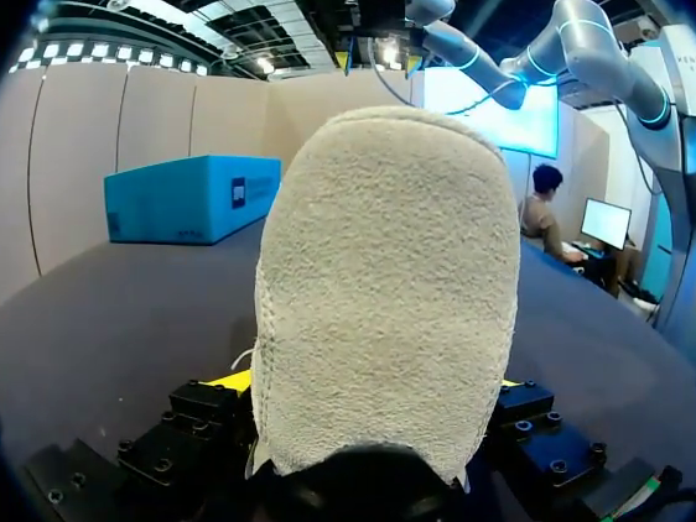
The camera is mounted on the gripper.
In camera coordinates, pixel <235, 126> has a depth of 218 centimeters.
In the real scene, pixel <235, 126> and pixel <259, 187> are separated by 221 centimeters, point to point.
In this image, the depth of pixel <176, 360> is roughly 14 centimeters.
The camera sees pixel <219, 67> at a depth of 366 centimeters.
